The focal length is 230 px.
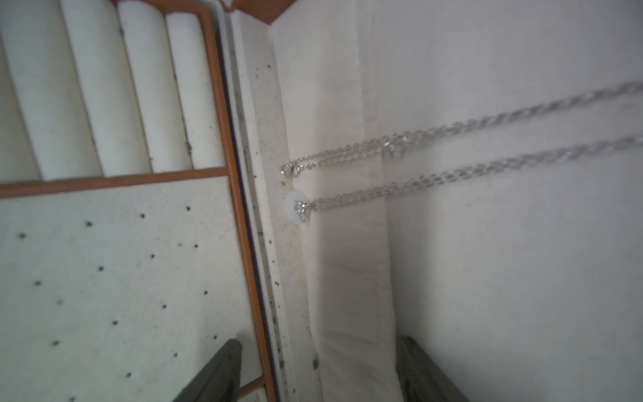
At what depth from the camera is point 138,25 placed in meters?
0.087

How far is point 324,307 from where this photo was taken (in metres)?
0.122

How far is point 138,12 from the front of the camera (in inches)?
3.42

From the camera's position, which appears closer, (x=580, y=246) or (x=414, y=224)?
(x=580, y=246)

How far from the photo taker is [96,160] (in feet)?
0.270

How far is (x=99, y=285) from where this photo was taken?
81 mm

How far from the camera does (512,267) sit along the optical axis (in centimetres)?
7.1

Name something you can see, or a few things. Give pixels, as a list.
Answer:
- thin silver jewelry chain (434, 181)

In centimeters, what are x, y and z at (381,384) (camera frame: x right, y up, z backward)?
(3.0, -7.5, -10.5)

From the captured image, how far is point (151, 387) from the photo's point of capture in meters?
0.090

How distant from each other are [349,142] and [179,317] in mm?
100

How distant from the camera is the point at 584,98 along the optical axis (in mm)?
56

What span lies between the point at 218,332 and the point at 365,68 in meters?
0.124

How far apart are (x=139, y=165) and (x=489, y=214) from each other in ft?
0.421

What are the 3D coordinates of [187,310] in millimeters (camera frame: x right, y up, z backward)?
(-57, -39, -98)

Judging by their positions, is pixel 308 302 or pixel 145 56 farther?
pixel 308 302

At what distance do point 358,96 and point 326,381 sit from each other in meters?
0.138

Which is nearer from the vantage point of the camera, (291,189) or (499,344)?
(499,344)
